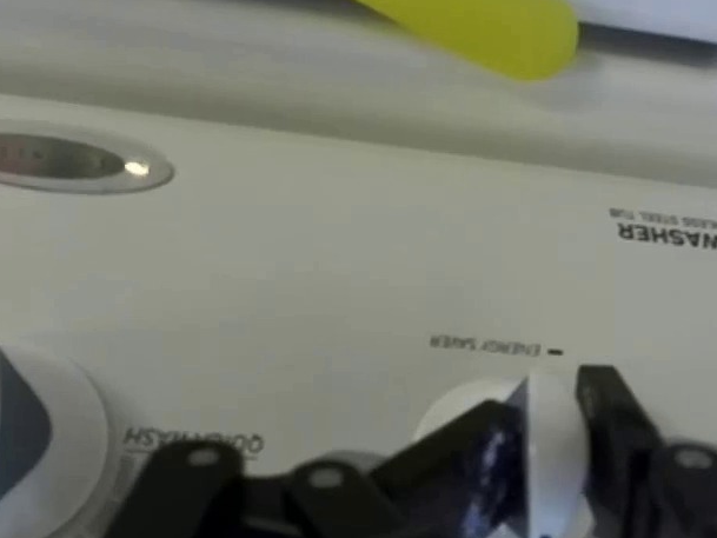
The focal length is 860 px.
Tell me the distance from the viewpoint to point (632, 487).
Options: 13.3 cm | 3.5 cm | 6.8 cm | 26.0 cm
13.3 cm

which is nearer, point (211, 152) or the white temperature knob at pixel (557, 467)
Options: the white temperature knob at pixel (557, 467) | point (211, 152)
the white temperature knob at pixel (557, 467)

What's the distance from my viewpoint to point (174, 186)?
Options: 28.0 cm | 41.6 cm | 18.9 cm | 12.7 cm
18.9 cm

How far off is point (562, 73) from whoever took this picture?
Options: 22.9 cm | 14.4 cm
22.9 cm

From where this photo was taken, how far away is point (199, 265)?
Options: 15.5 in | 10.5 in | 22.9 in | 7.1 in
7.1 in

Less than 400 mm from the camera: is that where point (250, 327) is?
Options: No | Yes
Yes

